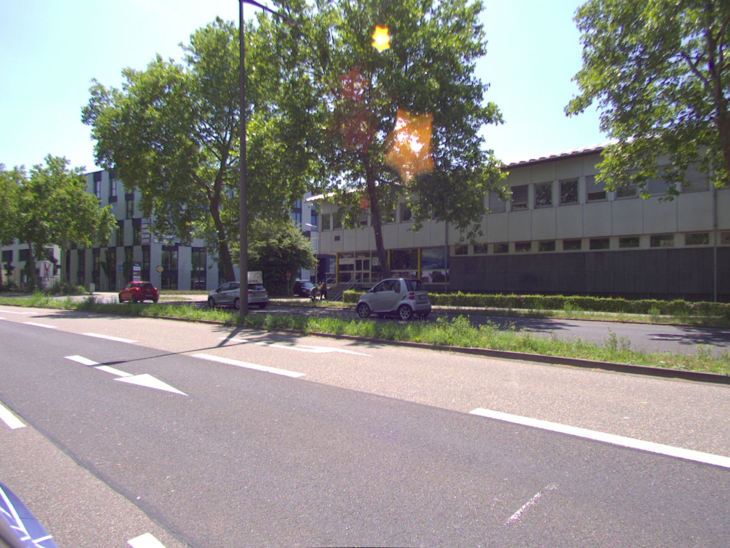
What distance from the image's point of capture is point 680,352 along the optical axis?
878cm

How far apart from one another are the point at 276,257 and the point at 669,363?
40807 mm

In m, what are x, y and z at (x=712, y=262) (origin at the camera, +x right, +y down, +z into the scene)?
(17.04, -0.53, 22.23)

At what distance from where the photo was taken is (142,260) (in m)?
64.5

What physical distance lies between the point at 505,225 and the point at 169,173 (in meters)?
22.5

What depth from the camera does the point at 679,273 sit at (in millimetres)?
23124

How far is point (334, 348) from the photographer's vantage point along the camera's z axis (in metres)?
9.98

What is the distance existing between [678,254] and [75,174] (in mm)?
66613

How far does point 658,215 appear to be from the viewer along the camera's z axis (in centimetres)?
2342

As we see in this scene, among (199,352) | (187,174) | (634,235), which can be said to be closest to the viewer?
(199,352)

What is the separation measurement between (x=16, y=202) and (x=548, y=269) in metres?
58.3

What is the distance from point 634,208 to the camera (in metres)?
24.1

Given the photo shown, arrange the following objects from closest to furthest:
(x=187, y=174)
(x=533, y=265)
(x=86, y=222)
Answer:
1. (x=187, y=174)
2. (x=533, y=265)
3. (x=86, y=222)

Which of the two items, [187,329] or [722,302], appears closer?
[187,329]

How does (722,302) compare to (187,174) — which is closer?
(722,302)

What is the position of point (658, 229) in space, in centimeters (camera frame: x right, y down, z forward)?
(1510, -223, 2339)

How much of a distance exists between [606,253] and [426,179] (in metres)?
12.6

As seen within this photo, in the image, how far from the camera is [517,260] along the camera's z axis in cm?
2900

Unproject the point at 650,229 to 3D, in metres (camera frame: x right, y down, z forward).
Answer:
(14.85, -2.23, 23.63)

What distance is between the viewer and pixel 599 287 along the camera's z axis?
2567 cm

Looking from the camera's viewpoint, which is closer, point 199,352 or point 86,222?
point 199,352

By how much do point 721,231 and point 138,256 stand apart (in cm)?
6493

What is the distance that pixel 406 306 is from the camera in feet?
54.1
